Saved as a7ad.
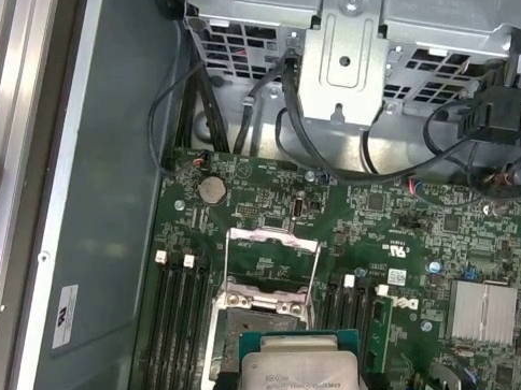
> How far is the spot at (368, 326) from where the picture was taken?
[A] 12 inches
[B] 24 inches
[A] 12 inches
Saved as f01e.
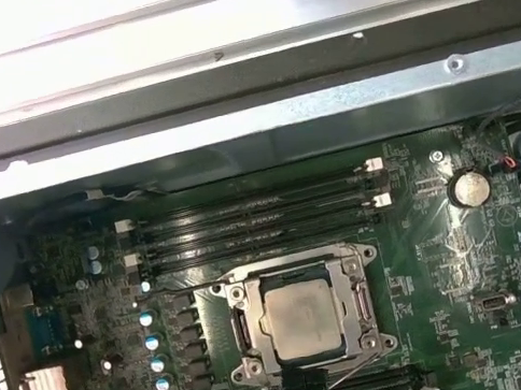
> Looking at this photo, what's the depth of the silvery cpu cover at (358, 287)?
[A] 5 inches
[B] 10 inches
[B] 10 inches
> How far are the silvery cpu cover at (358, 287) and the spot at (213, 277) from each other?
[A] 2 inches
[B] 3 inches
[B] 3 inches
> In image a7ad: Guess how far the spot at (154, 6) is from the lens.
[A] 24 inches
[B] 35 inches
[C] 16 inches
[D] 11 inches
[D] 11 inches
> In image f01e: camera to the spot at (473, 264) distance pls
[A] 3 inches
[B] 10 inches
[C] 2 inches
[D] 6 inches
[B] 10 inches
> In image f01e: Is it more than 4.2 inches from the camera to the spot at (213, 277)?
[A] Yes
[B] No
[A] Yes
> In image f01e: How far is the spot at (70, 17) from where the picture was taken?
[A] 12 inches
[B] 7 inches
[A] 12 inches
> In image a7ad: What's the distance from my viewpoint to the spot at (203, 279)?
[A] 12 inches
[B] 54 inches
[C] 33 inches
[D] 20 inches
[A] 12 inches
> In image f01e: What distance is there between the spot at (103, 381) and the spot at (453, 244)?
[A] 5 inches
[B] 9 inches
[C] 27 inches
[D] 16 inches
[B] 9 inches
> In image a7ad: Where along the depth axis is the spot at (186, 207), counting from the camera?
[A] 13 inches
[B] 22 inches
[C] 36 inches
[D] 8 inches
[A] 13 inches
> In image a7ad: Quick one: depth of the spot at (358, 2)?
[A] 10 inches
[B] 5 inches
[A] 10 inches
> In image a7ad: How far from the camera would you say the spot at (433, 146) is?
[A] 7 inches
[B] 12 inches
[B] 12 inches
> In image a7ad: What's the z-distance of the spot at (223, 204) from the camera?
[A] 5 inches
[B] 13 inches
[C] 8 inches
[B] 13 inches
